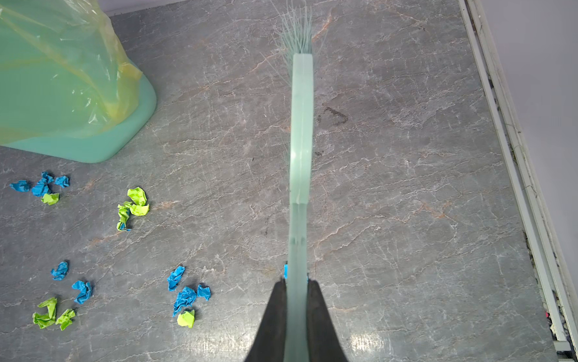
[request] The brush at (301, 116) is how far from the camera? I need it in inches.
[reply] Around 3.8 in
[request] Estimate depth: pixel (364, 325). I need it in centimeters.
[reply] Around 30.1 cm
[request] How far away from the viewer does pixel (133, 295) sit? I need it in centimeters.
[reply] Around 36.4 cm
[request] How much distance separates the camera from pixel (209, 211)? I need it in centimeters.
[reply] Around 36.6 cm
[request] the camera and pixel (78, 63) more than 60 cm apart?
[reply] Nope
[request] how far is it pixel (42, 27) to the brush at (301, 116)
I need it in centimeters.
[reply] Around 31.3 cm
